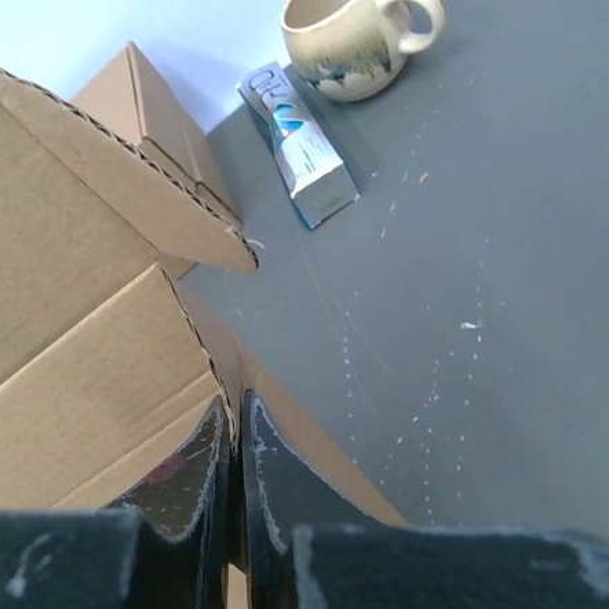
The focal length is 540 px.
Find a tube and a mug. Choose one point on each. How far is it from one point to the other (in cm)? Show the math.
Tube: at (296, 145), depth ≈ 43.3 cm
Mug: at (345, 42), depth ≈ 41.3 cm
Offset in the image plane ≈ 8.1 cm
Depth offset = 43.3 − 41.3 = 2.0 cm
Straight-line distance = √(offset in the image plane² + depth offset²) = √(8.1² + 2.0²) = 8.3 cm
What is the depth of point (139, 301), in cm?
17.3
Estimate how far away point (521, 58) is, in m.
0.395
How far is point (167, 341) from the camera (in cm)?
17.8
